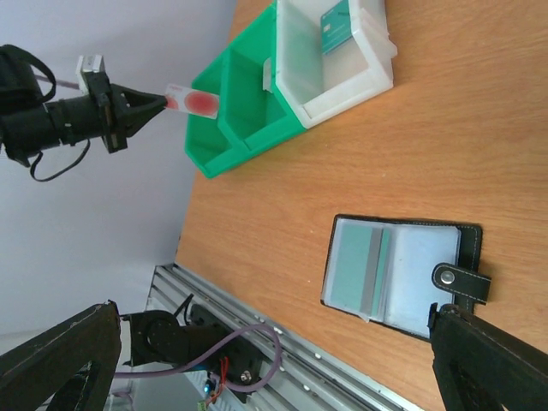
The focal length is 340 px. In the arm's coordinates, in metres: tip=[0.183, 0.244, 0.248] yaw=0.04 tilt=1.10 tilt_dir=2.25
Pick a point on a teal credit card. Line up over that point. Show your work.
Teal credit card: pixel (336, 20)
Spot straight below the gripper: (525, 325)
Error right in the image ≈ -0.120 m
Error up in the image ≈ 0.371 m
Image right, in the arm's axes = (cos(yaw), sin(yaw)) = (cos(0.04), sin(0.04)) = (0.999, 0.040)
Image up, in the arm's axes = (-sin(yaw), cos(yaw)) = (-0.040, 0.999)
Move = error right * image right + error up * image up = -0.120 * (0.999, 0.040) + 0.371 * (-0.040, 0.999) = (-0.135, 0.366) m
Goal = tip + move = (0.183, 0.244) + (-0.135, 0.366) = (0.048, 0.610) m
Distance to move = sqrt((-0.135)^2 + 0.366^2) = 0.390 m
Already lined up (within 0.02 m)? 0.390 >= 0.02, so no
